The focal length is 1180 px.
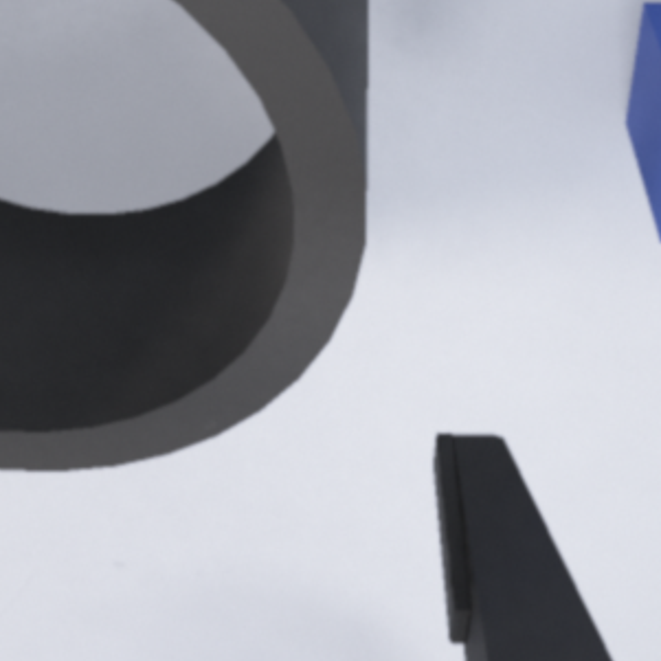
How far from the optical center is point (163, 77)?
6.96 inches

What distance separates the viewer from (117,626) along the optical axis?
0.921 ft

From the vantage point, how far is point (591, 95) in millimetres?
177

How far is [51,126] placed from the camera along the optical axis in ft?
0.603

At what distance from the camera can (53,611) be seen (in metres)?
0.277

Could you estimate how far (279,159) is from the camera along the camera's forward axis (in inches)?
6.79

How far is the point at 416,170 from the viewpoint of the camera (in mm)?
187
